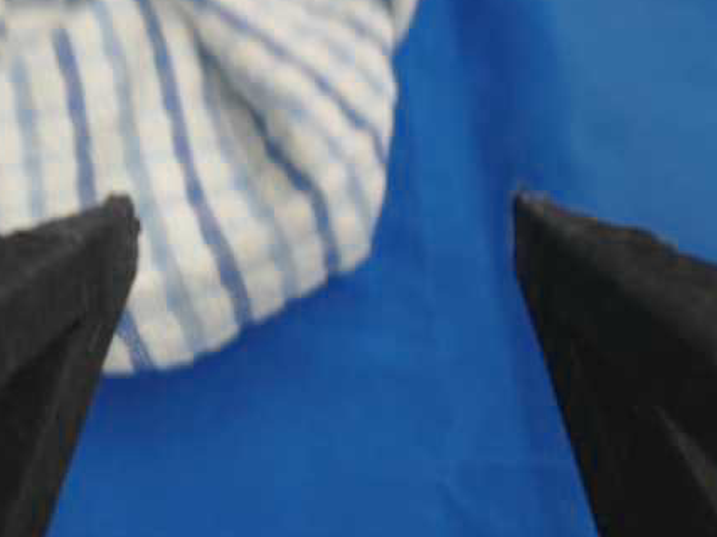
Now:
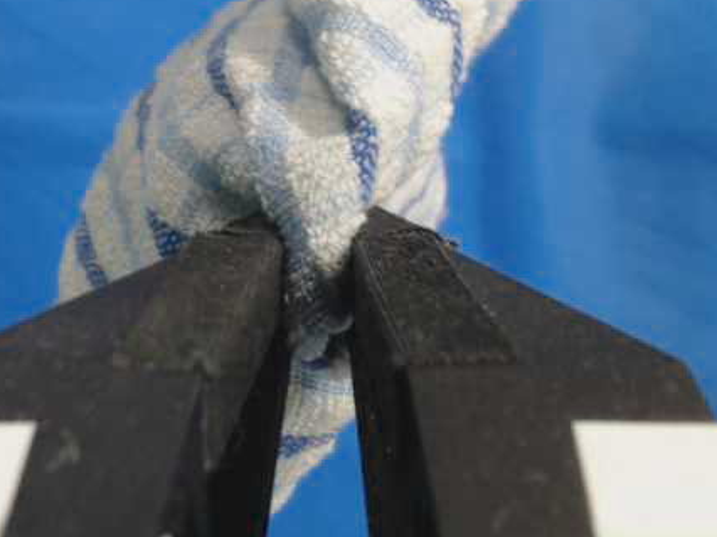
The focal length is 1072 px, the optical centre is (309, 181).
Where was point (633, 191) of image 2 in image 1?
out of view
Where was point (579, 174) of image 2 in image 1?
out of view
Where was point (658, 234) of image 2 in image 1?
out of view
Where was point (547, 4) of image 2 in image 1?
out of view
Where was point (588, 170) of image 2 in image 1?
out of view
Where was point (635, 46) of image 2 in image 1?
out of view
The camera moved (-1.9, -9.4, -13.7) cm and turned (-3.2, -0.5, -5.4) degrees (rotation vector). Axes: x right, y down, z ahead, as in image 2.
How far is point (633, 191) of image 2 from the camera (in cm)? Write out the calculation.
Match in image 1: out of view, so can't triangulate
Depth ~ 48.4 cm
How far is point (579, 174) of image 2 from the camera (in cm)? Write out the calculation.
Match in image 1: out of view, so can't triangulate
Depth ~ 48.5 cm
